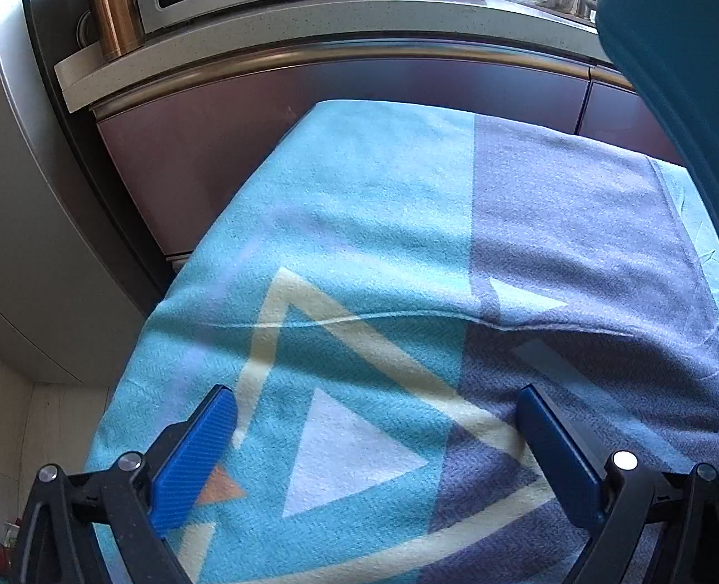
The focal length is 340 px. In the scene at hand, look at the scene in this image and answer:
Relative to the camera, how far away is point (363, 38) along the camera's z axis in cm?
31.3

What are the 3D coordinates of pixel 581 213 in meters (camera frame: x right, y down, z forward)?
(0.126, -0.045, 0.162)

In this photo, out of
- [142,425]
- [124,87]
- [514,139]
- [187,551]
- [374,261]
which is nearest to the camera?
[187,551]

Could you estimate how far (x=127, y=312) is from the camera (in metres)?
0.535

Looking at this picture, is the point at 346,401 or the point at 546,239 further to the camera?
the point at 546,239

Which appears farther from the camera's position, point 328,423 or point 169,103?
point 169,103

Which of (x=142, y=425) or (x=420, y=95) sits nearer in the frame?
(x=142, y=425)

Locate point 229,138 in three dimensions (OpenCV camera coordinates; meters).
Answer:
(-0.175, -0.203, 0.400)

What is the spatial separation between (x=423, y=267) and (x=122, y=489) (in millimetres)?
131

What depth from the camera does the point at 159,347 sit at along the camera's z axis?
12.5 cm

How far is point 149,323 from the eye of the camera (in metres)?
0.133

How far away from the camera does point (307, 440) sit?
0.104m

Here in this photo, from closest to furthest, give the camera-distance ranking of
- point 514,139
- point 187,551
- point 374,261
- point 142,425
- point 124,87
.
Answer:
point 187,551, point 142,425, point 374,261, point 514,139, point 124,87

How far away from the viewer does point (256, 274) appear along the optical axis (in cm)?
14.0

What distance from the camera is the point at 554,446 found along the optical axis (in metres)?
0.076

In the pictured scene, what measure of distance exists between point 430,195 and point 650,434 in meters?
0.156

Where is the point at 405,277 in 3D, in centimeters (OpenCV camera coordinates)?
(1.8, -0.6, 13.6)

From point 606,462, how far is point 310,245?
13.8cm

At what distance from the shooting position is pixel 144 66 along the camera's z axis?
290 mm

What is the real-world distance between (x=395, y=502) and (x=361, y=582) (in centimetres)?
2.9

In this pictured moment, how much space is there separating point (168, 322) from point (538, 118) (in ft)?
1.621

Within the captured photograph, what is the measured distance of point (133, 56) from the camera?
275mm

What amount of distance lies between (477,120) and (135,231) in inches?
22.68
